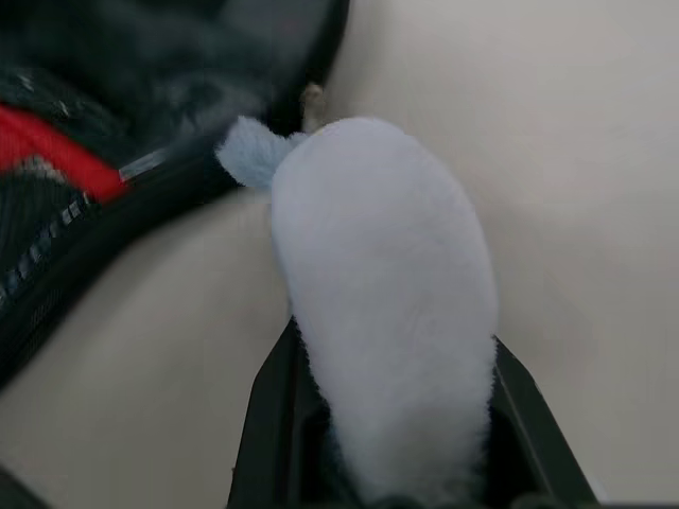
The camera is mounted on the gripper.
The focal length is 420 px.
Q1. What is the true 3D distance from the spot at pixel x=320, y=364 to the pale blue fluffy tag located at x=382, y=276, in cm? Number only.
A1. 1.6

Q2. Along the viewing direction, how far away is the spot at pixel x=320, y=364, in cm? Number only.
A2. 6.3

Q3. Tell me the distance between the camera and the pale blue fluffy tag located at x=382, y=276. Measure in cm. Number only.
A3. 6.1

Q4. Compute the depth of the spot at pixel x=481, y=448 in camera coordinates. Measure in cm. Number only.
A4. 6.2

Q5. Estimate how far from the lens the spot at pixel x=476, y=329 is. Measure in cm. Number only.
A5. 6.2

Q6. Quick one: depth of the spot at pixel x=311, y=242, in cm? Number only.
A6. 6.6

